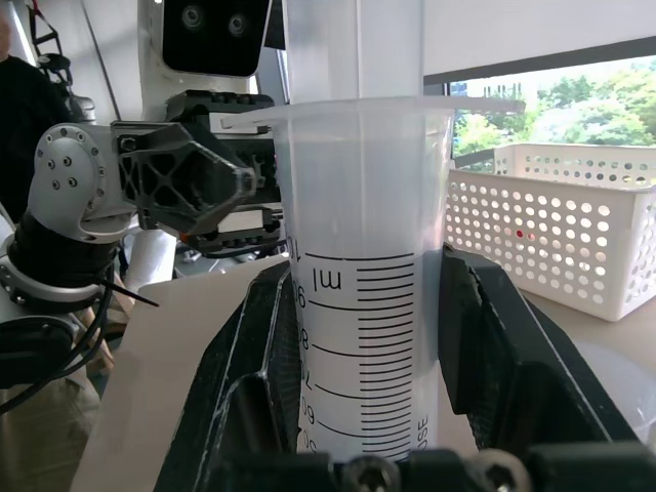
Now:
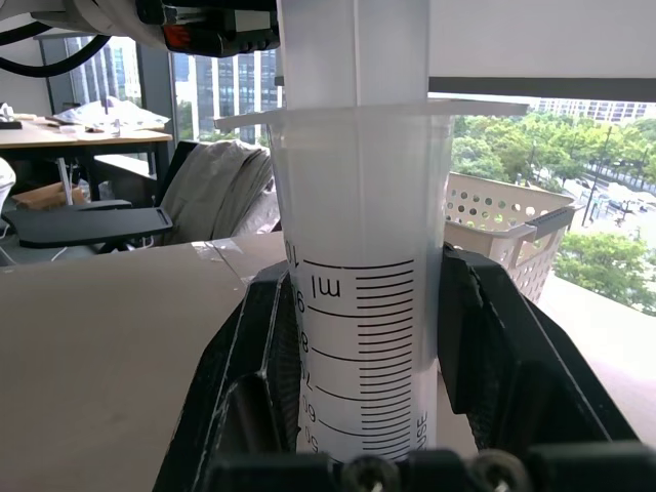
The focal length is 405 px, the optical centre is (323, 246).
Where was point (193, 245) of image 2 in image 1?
hidden
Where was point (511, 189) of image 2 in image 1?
[648, 150]
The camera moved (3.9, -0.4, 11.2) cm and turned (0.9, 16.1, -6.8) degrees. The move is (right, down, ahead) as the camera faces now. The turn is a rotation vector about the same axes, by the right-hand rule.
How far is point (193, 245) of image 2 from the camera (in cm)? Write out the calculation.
In image 1: hidden, so can't triangulate
Depth ≈ 56.3 cm
